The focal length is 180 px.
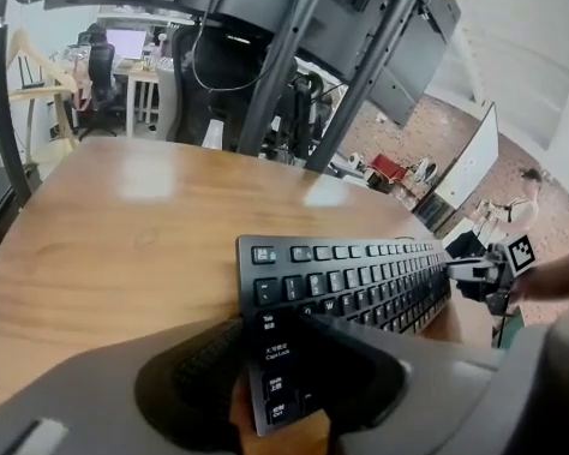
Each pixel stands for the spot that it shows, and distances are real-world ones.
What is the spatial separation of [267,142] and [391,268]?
7.167ft

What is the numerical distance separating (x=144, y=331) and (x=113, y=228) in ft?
0.356

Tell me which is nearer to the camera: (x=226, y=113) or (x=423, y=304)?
(x=423, y=304)

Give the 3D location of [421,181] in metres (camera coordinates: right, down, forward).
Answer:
(2.516, -0.844, 2.846)

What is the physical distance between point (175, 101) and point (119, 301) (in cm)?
93.0

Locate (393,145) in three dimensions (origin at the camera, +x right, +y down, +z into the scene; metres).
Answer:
(2.397, -1.805, 3.499)

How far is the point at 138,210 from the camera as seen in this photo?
16.5 centimetres

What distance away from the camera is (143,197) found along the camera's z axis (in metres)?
0.180

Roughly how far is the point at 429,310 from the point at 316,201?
255 mm

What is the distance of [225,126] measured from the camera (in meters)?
0.744

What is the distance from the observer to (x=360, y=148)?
13.512ft

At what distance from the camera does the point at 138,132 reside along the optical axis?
1.737m

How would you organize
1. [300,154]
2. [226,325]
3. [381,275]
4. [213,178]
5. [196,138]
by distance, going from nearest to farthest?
[226,325], [381,275], [213,178], [196,138], [300,154]

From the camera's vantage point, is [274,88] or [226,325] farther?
[274,88]

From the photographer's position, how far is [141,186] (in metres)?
0.189

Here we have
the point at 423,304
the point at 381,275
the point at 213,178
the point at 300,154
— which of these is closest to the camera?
the point at 381,275

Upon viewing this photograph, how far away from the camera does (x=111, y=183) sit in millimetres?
170

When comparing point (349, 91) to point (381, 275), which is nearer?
point (381, 275)

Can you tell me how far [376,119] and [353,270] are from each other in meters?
4.996

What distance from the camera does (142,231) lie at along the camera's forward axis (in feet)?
0.496

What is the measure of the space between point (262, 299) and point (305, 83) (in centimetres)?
126.5

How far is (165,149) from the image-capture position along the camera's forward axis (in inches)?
10.57

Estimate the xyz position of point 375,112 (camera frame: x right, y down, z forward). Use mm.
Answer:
(2222, -2817, 3774)
